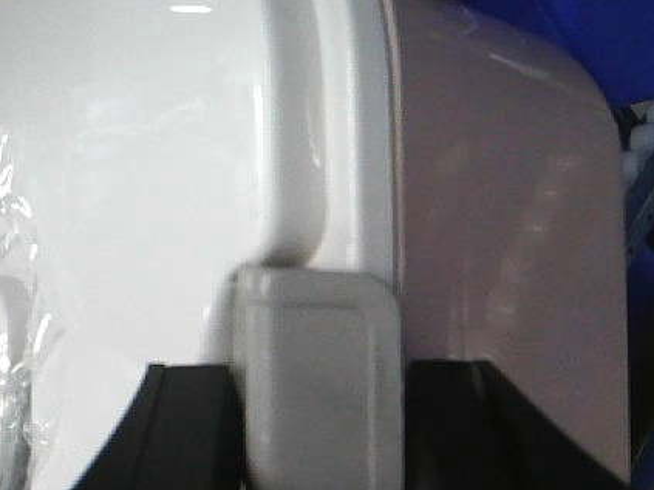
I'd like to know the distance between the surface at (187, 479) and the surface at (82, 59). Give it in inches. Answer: 3.9
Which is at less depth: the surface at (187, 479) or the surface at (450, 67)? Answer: surface at (187, 479)
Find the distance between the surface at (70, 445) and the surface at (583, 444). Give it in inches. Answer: 5.3
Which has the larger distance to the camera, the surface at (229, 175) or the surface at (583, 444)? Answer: surface at (583, 444)
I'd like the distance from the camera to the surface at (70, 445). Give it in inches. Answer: 6.3
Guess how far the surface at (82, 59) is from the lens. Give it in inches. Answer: 6.0
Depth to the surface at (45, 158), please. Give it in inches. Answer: 6.3
